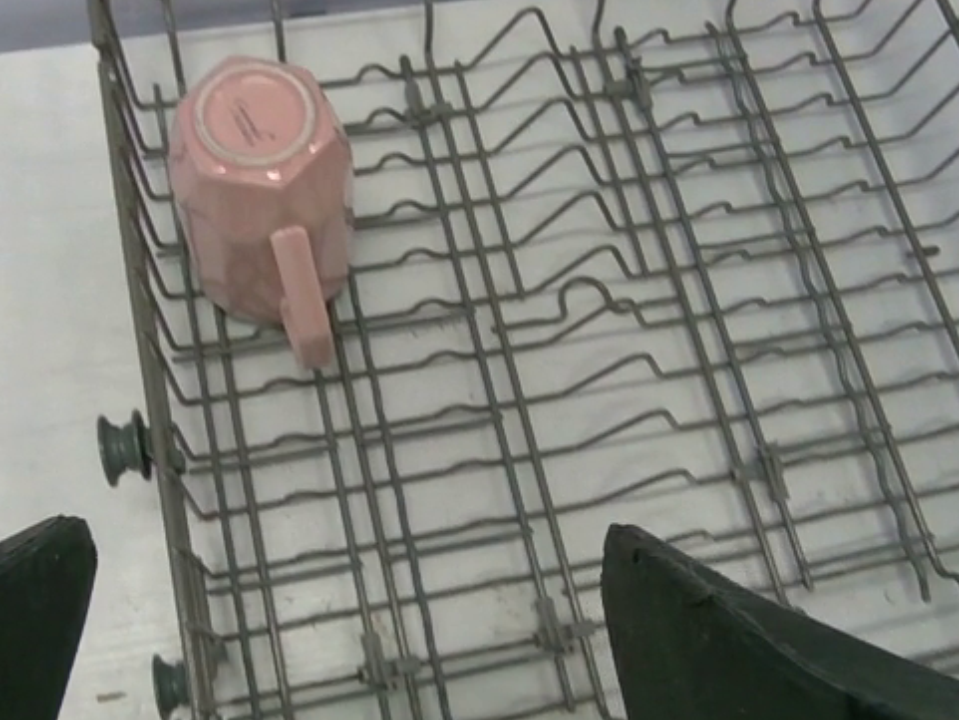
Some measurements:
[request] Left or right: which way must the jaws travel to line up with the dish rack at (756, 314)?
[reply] right
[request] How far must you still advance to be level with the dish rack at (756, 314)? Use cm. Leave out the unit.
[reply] 26.6
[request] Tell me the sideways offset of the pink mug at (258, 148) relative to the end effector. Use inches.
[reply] left: 1.7
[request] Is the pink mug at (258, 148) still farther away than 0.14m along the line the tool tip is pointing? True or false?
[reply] True
